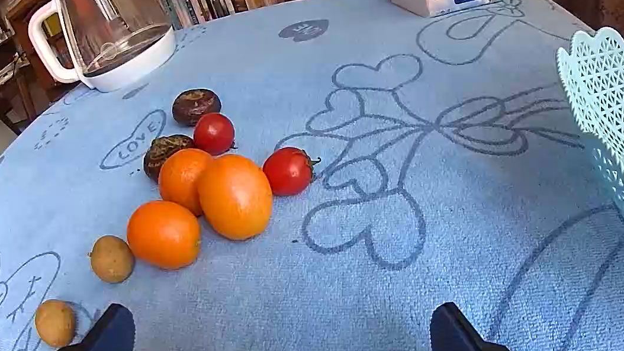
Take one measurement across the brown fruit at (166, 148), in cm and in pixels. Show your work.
Real size ≈ 3.7 cm
Edges: (145, 171), (181, 134)
Size in the image = √((181 − 145)² + (171 − 134)²) = 52 px
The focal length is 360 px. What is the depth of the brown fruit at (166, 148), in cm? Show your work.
Depth = focal length × real size / size in the image = 360 × 3.7 / 52 = 25.6 cm
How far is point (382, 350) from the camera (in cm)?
12.9
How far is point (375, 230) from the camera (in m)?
0.172
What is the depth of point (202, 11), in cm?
130.3
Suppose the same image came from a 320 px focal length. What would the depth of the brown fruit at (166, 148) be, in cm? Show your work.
Depth = focal length × real size / size in the image = 320 × 3.7 / 52 = 22.8 cm
